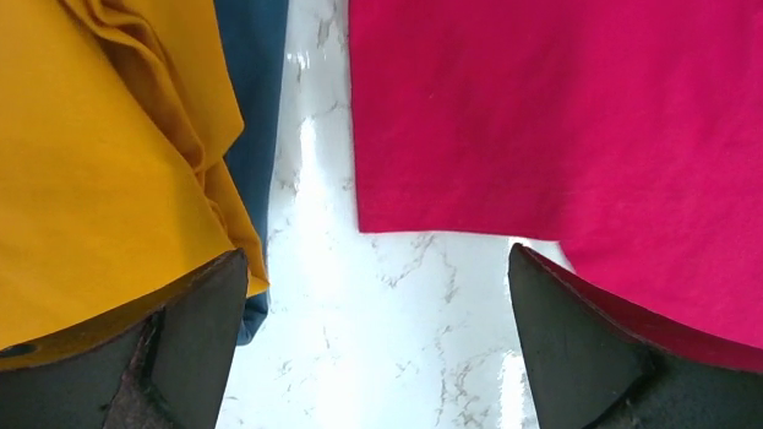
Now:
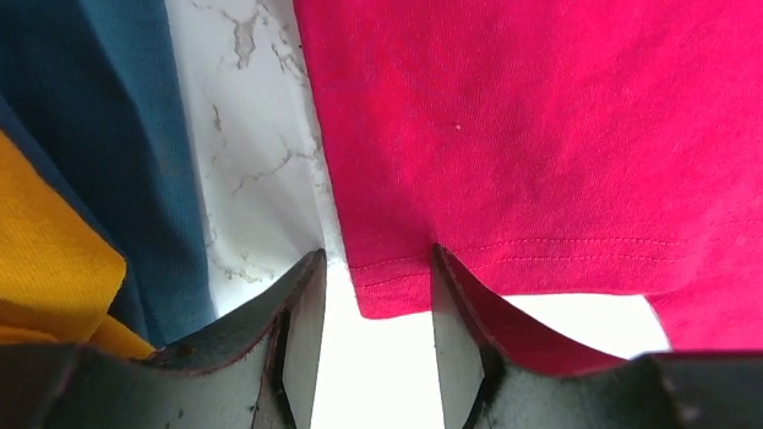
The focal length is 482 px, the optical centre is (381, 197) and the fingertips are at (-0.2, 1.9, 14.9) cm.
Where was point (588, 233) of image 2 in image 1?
[514, 183]
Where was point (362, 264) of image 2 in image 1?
[364, 187]
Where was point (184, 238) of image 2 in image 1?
[273, 131]
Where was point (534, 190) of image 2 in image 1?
[477, 147]
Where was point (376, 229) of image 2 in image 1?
[376, 162]
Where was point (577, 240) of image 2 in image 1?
[506, 188]
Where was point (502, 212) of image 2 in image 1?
[457, 162]
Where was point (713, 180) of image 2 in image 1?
[591, 149]
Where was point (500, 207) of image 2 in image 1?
[456, 158]
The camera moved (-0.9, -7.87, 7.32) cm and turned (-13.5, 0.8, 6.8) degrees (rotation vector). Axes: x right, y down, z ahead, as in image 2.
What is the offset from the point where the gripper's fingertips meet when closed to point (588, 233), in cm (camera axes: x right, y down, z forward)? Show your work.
Same point in image 1: (514, 183)
Lens distortion: small
With the camera's turn undone = (514, 183) rotated by (13.5, -0.8, -6.8) degrees = (502, 51)
Disparity in y = 51 - 233 = -182 px
Pixels from centre = 51 - 197 = -146 px
Depth = (focal length · move down - pixels from centre · move ahead) / disparity = (482 · (-7.87) - (-146) · 7.32) / (-182) = (-3793.34 - (-1068.72)) / (-182) = -2724.62 / (-182) = 15.0 cm
Right of the camera = (x - centre x) · depth / focal length = (588 - 381) · 15.0 / 482 = 6.4 cm
Down from the camera = (y - centre y) · depth / focal length = (233 - 197) · 15.0 / 482 = 1.1 cm
From the fingertips = (right, down, depth) - fingertips = (6.4, 1.1, 15.0) - (-0.2, 1.9, 14.9) = (6.6, -0.8, 0.1) cm
If I closed now, would that point be between the fingertips? no
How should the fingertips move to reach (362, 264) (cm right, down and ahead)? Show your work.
Same point in image 1: (364, 187)
Lens distortion: small
With the camera's turn undone = (364, 187) rotated by (13.5, -0.8, -6.8) degrees = (349, 73)
Disparity in y = 73 - 264 = -191 px
Pixels from centre = 73 - 197 = -124 px
Depth = (focal length · move down - pixels from centre · move ahead) / disparity = (482 · (-7.87) - (-124) · 7.32) / (-191) = (-3793.34 - (-907.68)) / (-191) = -2885.66 / (-191) = 15.1 cm
Right of the camera = (x - centre x) · depth / focal length = (362 - 381) · 15.1 / 482 = -0.6 cm
Down from the camera = (y - centre y) · depth / focal length = (264 - 197) · 15.1 / 482 = 2.1 cm
From the fingertips = (right, down, depth) - fingertips = (-0.6, 2.1, 15.1) - (-0.2, 1.9, 14.9) = (-0.4, 0.2, 0.2) cm
If I closed now, would that point be between the fingertips? yes
